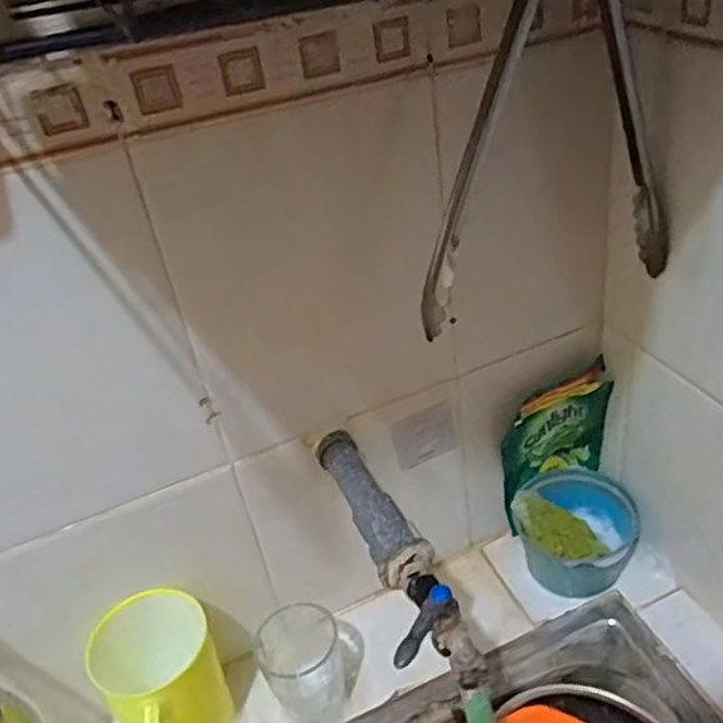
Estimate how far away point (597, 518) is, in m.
0.68
